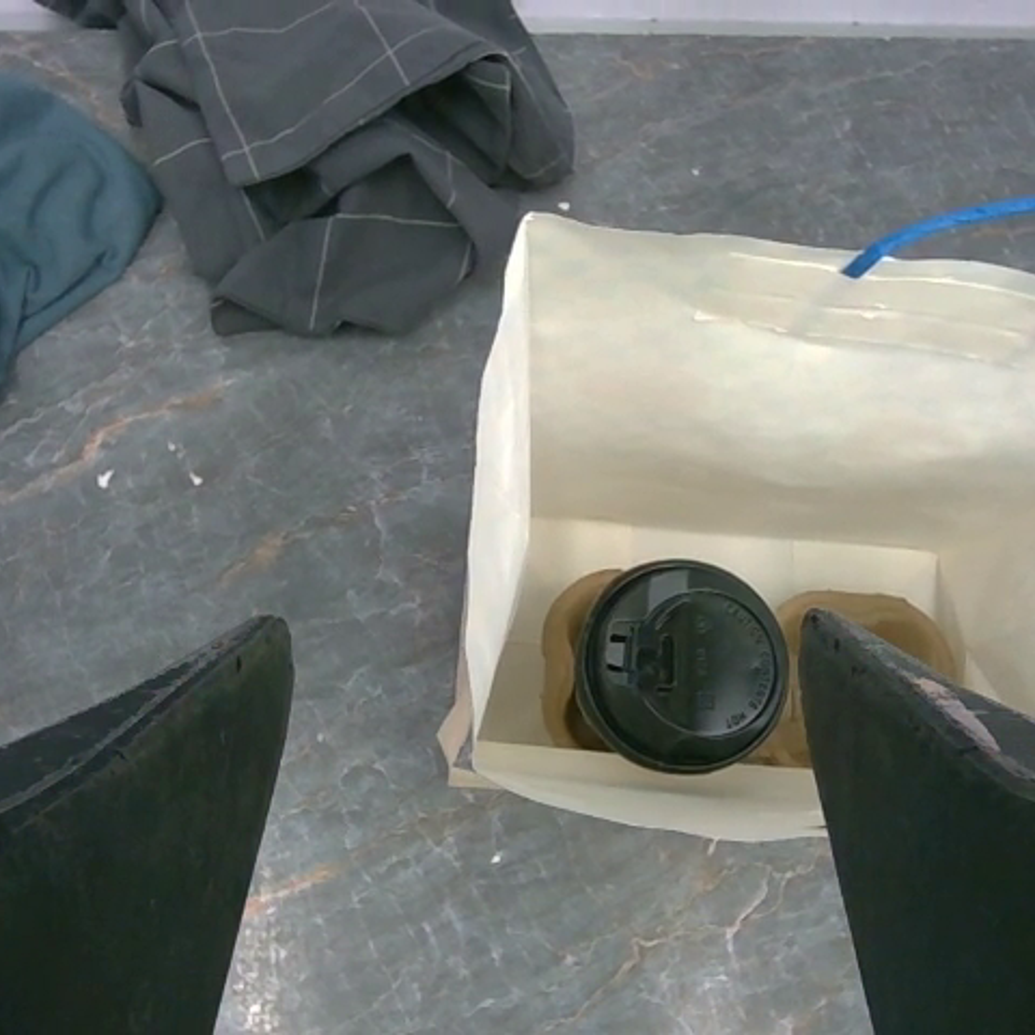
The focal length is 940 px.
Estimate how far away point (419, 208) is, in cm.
52.5
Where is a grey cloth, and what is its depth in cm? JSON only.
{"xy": [346, 119], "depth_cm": 50.0}
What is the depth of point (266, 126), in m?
0.510
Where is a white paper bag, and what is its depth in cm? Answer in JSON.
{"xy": [898, 432], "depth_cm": 37.6}
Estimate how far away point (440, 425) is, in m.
0.539
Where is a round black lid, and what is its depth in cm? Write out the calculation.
Pixel: (682, 647)
Opposite edges: (682, 561), (682, 773)
Span in the image = 773 - 561 = 212 px
Physical span ≈ 8.5 cm
Depth = focal length × physical span / span in the image = 940 × 8.5 / 212 = 37.7 cm
